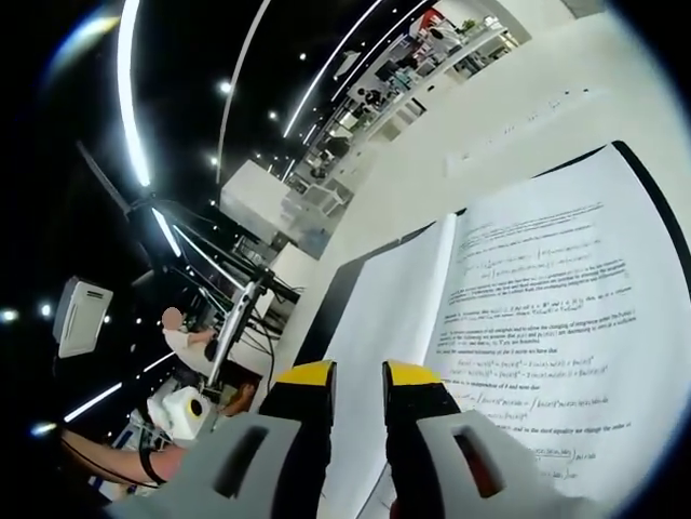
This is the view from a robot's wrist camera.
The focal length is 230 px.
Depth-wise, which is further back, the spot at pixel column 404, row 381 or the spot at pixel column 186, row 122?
The spot at pixel column 186, row 122 is more distant.

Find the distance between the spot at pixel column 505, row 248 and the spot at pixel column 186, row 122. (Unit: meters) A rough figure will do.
About 3.65 m.

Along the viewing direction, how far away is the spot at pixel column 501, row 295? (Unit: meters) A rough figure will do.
Close to 0.13 m.

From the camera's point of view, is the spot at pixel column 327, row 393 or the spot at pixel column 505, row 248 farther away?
Farther: the spot at pixel column 505, row 248

